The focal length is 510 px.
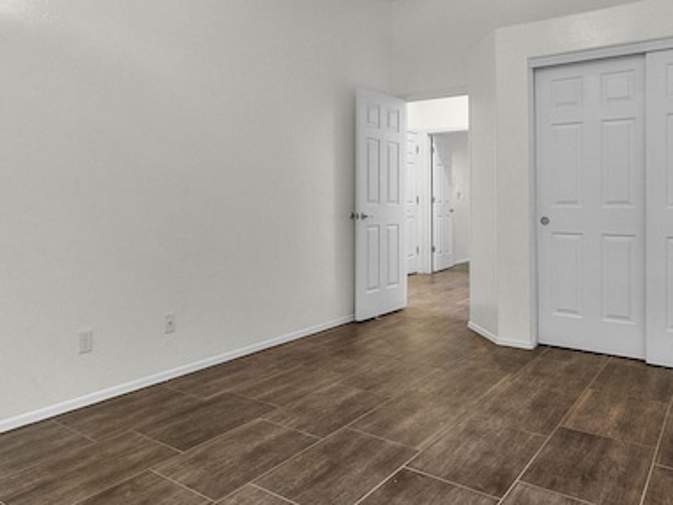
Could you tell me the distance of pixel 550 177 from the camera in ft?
12.6

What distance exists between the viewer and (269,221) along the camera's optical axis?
157 inches

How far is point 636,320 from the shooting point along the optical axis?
3588mm

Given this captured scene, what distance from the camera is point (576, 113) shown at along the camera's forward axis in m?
3.68

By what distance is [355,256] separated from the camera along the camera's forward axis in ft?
15.6

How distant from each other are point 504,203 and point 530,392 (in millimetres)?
1489

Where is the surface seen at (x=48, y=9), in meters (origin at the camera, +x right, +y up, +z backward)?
(-1.50, 1.27, -2.64)

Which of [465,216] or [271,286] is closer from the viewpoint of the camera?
[271,286]

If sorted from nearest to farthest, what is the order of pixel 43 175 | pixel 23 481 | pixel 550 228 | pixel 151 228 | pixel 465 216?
pixel 23 481 → pixel 43 175 → pixel 151 228 → pixel 550 228 → pixel 465 216

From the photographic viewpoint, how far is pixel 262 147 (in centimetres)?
388

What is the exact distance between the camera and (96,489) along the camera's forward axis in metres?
2.11

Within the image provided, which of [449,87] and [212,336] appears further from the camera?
[449,87]

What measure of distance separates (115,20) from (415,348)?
299 centimetres

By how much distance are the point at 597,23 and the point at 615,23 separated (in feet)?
0.36

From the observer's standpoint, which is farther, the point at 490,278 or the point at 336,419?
the point at 490,278

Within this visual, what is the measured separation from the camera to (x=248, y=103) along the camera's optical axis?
3743mm

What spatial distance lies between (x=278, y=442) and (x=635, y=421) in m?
1.79

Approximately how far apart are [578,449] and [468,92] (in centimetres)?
310

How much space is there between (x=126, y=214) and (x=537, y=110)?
2997 mm

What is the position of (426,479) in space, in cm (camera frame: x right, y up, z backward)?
(36, -90, -212)

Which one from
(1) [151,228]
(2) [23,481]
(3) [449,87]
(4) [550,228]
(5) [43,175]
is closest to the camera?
(2) [23,481]

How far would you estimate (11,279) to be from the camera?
8.54ft

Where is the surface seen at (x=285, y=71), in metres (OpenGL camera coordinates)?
(-0.40, 1.45, -4.02)
